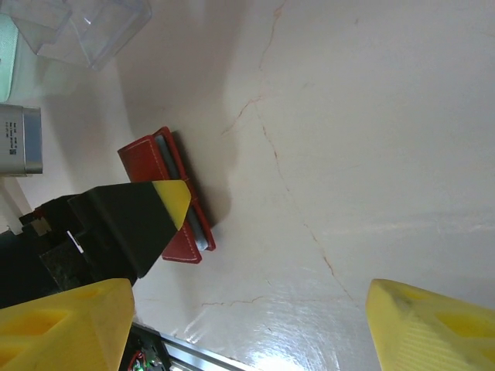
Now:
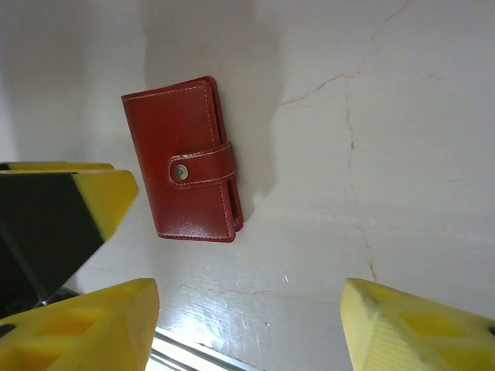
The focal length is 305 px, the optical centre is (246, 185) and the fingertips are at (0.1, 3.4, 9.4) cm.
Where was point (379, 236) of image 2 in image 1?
[321, 229]
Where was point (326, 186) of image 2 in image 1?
[269, 193]
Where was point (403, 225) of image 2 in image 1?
[334, 215]
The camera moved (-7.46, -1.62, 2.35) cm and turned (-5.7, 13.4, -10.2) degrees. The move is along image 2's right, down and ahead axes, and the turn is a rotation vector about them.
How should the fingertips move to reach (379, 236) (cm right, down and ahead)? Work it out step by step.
In image 1: (321, 229)
Lens distortion: small
Corrected for the turn = (321, 229) rotated by (5.7, -13.4, 10.2) degrees = (242, 204)
Shift in x = 242 - 379 = -137 px
Pixels from centre = 242 - 246 = -4 px
Depth = (focal length * move right - pixels from centre * move ahead) / shift = (305 * (-7.46) - (-4) * 2.35) / (-137) = (-2275.3 - (-9.4)) / (-137) = -2265.9 / (-137) = 16.5 cm
Right of the camera = (x - centre x) * depth / focal length = (379 - 246) * 16.5 / 305 = 7.2 cm
Down from the camera = (y - centre y) * depth / focal length = (236 - 185) * 16.5 / 305 = 2.8 cm
From the fingertips = (right, down, depth) - fingertips = (7.2, 2.8, 16.5) - (0.1, 3.4, 9.4) = (7.1, -0.6, 7.1) cm
Between the fingers? no
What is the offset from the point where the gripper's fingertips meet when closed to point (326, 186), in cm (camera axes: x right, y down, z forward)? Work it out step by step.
In image 1: (269, 193)
Lens distortion: small
Corrected for the turn = (269, 193) rotated by (5.7, -13.4, 10.2) degrees = (198, 160)
Shift in x = 198 - 326 = -128 px
Pixels from centre = 198 - 246 = -48 px
Depth = (focal length * move right - pixels from centre * move ahead) / shift = (305 * (-7.46) - (-48) * 2.35) / (-128) = (-2275.3 - (-112.8)) / (-128) = -2162.5 / (-128) = 16.9 cm
Right of the camera = (x - centre x) * depth / focal length = (326 - 246) * 16.9 / 305 = 4.4 cm
Down from the camera = (y - centre y) * depth / focal length = (186 - 185) * 16.9 / 305 = 0.1 cm
From the fingertips = (right, down, depth) - fingertips = (4.4, 0.1, 16.9) - (0.1, 3.4, 9.4) = (4.3, -3.3, 7.5) cm
Between the fingers? no
